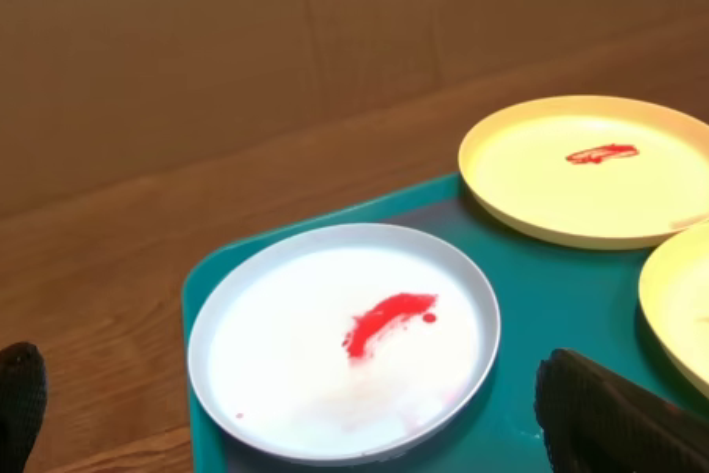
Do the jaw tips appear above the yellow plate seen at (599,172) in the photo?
no
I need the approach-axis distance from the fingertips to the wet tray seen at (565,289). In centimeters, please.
18.5
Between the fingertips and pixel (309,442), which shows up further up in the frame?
the fingertips
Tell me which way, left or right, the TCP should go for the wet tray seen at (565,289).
right
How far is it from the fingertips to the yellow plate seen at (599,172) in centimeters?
38.2
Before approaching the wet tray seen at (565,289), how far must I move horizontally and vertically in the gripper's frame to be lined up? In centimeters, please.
16.8 to the right; 12.0 down
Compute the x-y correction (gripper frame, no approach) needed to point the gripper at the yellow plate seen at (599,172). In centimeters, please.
23.5 to the right; 8.6 down
